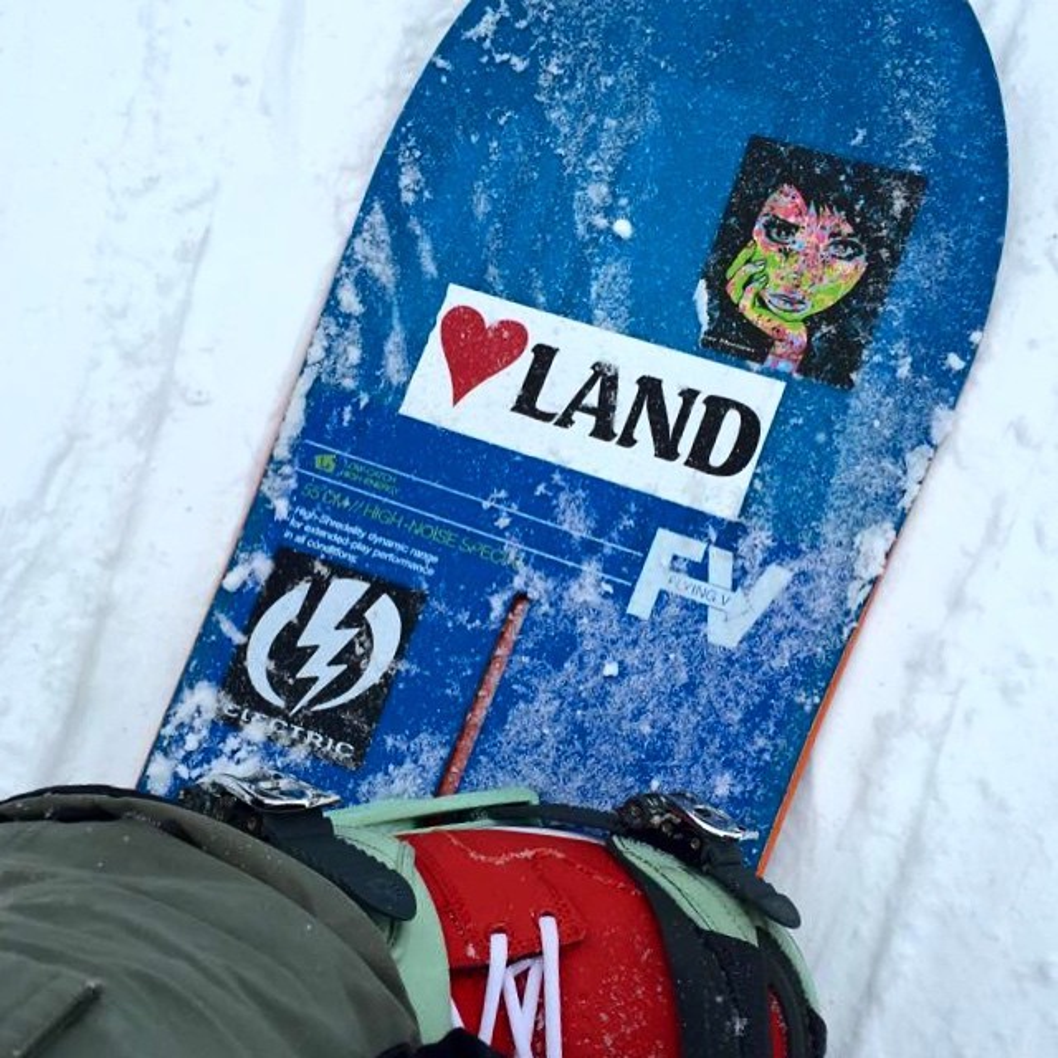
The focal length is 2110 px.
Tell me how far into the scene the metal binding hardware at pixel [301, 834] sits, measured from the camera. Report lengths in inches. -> Around 29.3 in
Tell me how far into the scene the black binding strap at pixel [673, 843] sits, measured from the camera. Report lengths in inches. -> Around 33.8 in
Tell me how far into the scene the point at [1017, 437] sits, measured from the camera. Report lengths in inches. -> Around 35.7 in
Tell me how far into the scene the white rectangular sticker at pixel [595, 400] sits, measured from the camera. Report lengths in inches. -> Around 36.2 in
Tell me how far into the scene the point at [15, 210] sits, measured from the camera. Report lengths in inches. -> Around 38.0 in
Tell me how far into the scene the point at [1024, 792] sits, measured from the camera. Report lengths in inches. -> Around 34.9 in
